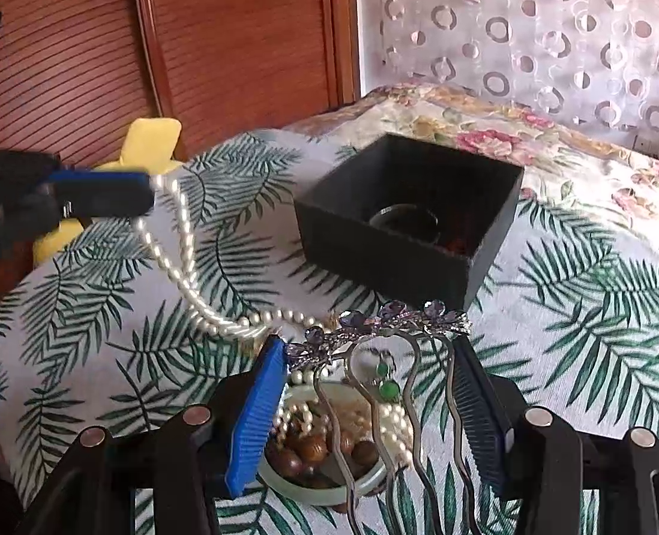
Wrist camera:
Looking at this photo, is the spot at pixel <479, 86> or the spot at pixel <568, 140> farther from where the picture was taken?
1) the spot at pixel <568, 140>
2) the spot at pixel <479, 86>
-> 2
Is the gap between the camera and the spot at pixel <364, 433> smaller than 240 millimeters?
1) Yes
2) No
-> 1
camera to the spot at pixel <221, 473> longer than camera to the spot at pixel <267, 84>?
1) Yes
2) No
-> 2
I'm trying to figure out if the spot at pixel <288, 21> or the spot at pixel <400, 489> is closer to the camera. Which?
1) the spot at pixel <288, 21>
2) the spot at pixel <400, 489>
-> 2
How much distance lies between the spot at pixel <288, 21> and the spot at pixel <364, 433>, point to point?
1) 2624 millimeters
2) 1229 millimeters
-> 2
